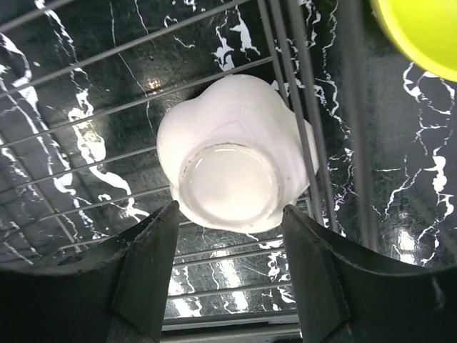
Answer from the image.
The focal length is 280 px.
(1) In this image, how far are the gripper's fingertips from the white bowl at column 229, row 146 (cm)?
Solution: ~3.7 centimetres
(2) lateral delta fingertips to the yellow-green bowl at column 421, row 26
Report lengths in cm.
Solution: 8.4 centimetres to the right
